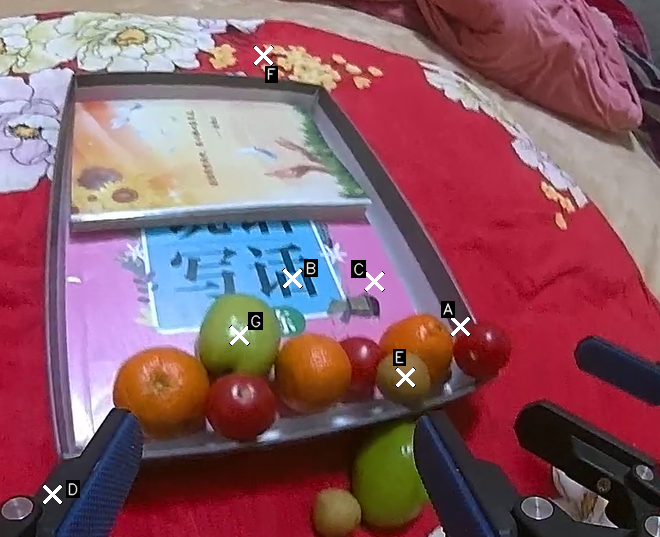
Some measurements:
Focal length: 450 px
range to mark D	7 cm
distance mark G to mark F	36 cm
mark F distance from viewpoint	44 cm
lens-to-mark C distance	29 cm
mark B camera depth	27 cm
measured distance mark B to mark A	11 cm
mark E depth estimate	20 cm
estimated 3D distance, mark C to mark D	24 cm
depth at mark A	26 cm
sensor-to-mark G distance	19 cm
